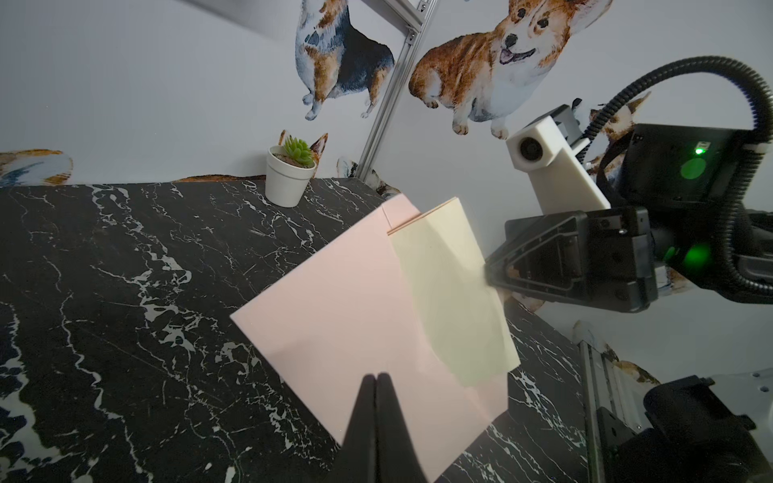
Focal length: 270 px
Q: how far forward must the claw go to be level with the pink envelope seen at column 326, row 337
A: 0.048 m
Q: how far is the pink envelope off the gripper centerline, left or right?
A: Left 0.029 m
